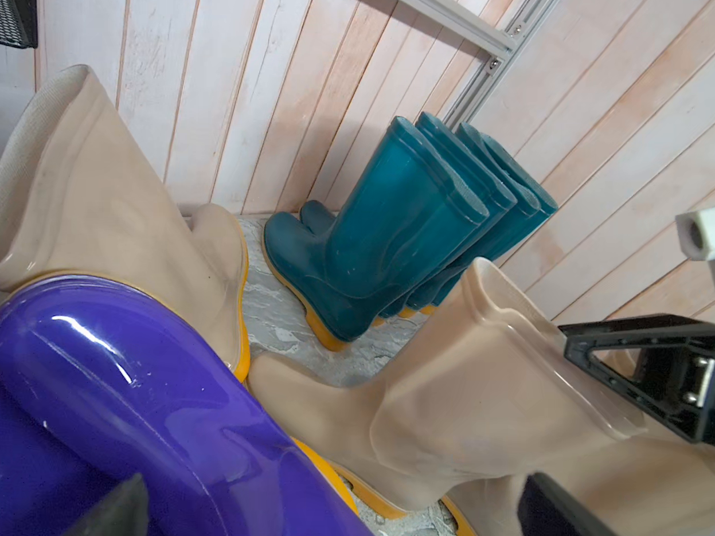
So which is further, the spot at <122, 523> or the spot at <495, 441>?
The spot at <495, 441>
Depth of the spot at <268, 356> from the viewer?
42.0cm
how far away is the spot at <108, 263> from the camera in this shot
22.1cm
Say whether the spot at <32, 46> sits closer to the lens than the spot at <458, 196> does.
Yes
